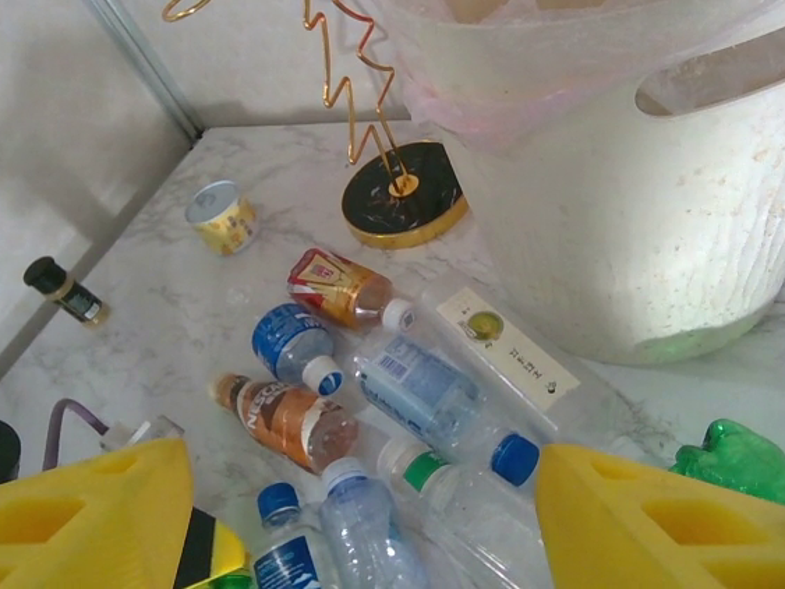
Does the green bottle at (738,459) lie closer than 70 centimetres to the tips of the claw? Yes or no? Yes.
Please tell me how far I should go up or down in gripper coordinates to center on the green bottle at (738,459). Down by 15.9 centimetres.
